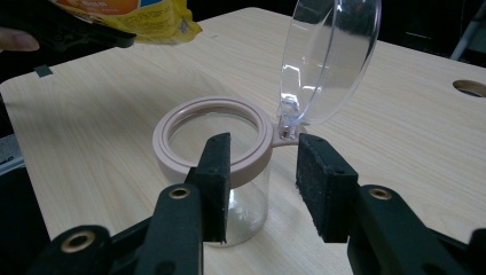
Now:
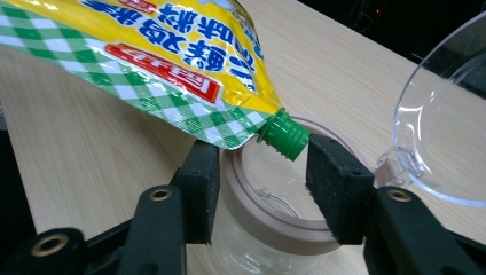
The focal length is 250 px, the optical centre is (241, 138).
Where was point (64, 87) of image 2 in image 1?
[65, 121]
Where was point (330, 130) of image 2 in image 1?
[245, 104]
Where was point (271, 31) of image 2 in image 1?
[241, 41]
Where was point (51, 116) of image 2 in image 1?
[55, 144]
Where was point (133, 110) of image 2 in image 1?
[120, 128]
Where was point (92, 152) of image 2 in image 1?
[87, 166]
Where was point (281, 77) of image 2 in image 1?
[248, 78]
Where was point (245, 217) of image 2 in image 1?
[168, 173]
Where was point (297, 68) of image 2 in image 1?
[264, 67]
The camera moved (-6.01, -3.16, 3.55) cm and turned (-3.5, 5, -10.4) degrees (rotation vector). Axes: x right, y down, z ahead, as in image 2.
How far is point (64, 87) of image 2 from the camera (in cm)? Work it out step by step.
In image 1: (65, 121)
Lens distortion: small
Without the rotation = (65, 121) rotated by (3.5, -5, 10.4) degrees = (36, 68)
Parallax in x = 36 - 64 = -28 px
Pixels from centre = 36 - 241 = -205 px
Depth = (focal length * move right - pixels from centre * move ahead) / parallax = (250 * (-6.01) - (-205) * 3.55) / (-28) = (-1502.5 - (-727.75)) / (-28) = -774.75 / (-28) = 27.7 cm
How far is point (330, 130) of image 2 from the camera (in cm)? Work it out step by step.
In image 1: (245, 104)
Lens distortion: small
Without the rotation = (245, 104) rotated by (3.5, -5, 10.4) degrees = (231, 88)
Parallax in x = 231 - 330 = -99 px
Pixels from centre = 231 - 241 = -10 px
Depth = (focal length * move right - pixels from centre * move ahead) / parallax = (250 * (-6.01) - (-10) * 3.55) / (-99) = (-1502.5 - (-35.5)) / (-99) = -1467 / (-99) = 14.8 cm
